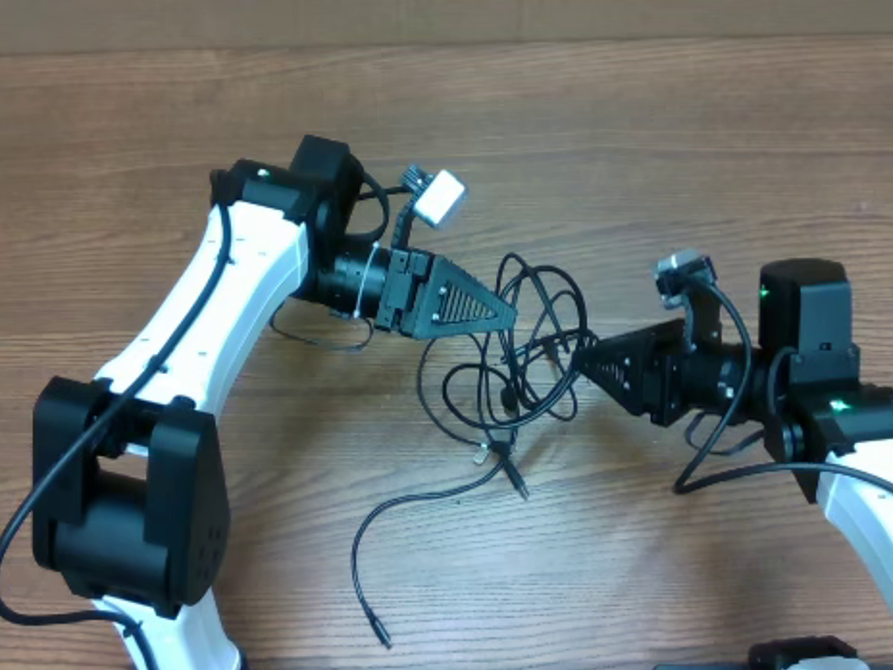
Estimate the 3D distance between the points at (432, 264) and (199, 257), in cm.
18.6
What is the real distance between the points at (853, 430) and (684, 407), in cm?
16.7
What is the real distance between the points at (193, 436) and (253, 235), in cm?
16.6
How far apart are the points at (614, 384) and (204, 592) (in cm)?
38.2
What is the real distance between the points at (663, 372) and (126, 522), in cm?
40.5
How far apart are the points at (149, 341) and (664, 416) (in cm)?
39.5
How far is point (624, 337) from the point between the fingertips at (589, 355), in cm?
3.4
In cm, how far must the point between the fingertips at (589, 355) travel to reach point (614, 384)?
4.7
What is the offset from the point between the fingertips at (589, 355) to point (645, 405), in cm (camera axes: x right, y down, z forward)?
3.6, 4.0, -6.1
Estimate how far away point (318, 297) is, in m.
0.68
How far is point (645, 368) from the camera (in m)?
0.70
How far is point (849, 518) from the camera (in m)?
0.55
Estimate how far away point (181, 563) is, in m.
0.47
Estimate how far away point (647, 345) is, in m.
0.70
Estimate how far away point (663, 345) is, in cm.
71.1
